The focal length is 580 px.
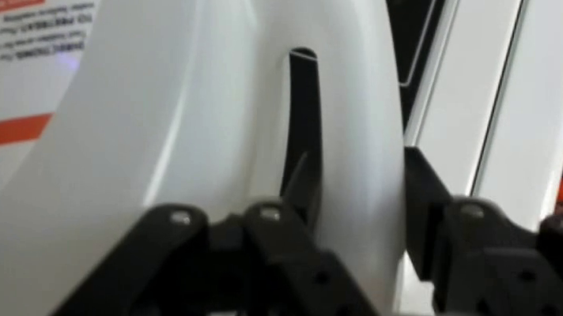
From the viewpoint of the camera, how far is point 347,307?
9.3 centimetres

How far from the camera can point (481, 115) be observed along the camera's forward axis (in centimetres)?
28.7

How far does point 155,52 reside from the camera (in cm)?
14.1

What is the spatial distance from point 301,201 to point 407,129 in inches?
6.24

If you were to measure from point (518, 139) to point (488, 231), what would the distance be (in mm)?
178

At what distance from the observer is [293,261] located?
10.5cm

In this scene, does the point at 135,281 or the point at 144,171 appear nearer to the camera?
the point at 135,281

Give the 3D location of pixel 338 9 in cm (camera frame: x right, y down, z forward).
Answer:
(1.5, -3.9, 14.9)

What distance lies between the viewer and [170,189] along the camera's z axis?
0.462 feet

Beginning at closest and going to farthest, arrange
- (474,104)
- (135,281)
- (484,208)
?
(135,281), (484,208), (474,104)

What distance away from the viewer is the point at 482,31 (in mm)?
297

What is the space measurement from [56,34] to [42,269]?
5.8 cm

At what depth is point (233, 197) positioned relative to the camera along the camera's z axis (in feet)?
0.501

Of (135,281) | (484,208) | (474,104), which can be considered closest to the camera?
(135,281)

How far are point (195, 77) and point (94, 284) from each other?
0.060 m

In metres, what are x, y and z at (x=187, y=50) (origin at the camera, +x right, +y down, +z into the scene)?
(-0.024, -0.027, 0.142)

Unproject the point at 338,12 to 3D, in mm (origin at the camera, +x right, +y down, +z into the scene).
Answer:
(15, -38, 149)

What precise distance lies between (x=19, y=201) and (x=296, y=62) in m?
0.079

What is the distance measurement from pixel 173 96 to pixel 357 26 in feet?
0.164

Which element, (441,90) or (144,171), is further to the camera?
(441,90)

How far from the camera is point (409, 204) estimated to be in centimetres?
16.2

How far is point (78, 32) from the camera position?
0.141 m
